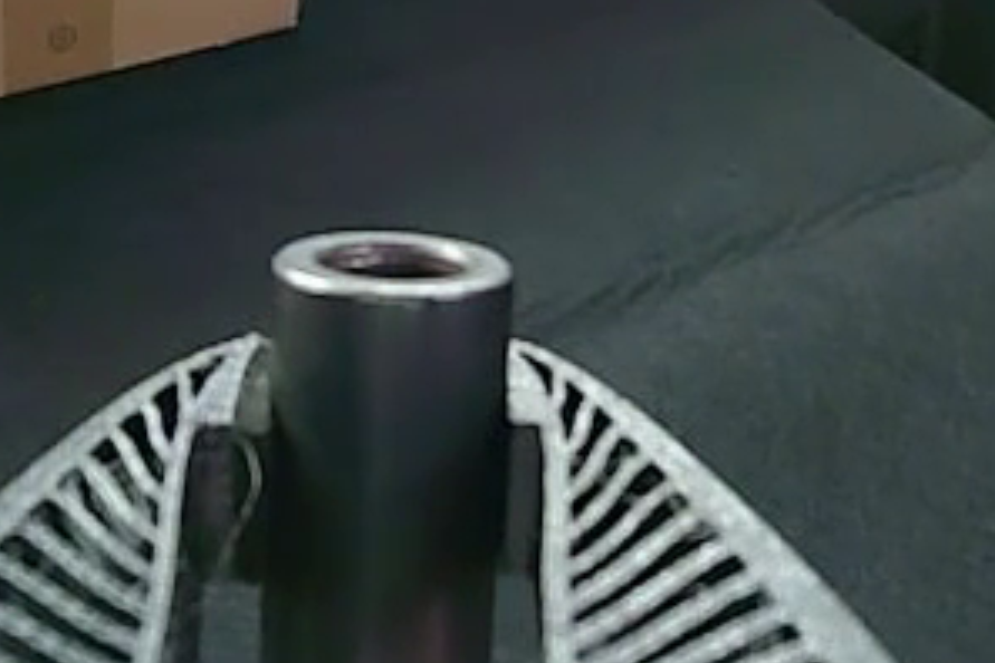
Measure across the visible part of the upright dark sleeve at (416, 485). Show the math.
Real size ≈ 2.0 cm
Endpoints: (266, 474), (503, 492)
Apparent size = sqrt((503 - 266)^2 + (492 - 474)^2) = 238 px
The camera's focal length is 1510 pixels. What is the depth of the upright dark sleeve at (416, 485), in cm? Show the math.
Distance = focal length * real size / apparent size = 1510 * 2.0 / 238 = 12.7 cm
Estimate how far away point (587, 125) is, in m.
0.57
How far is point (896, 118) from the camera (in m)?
0.60
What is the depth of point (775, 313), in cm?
50.1
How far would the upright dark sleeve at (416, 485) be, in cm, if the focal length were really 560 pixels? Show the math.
Distance = focal length * real size / apparent size = 560 * 2.0 / 238 = 4.7 cm
